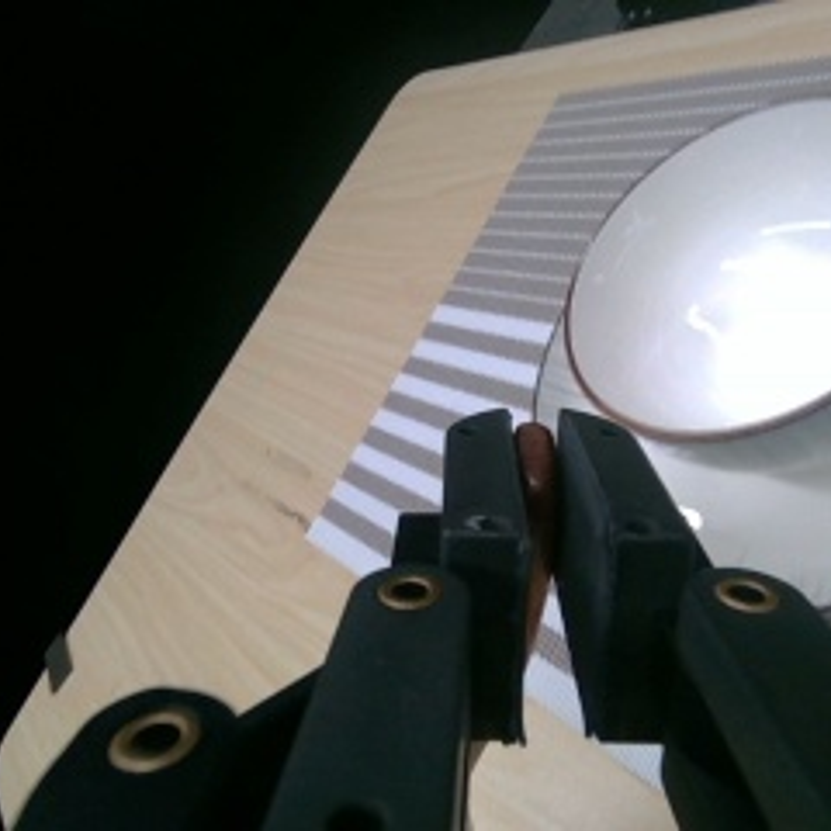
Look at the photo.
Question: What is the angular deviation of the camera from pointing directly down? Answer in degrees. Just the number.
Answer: 53

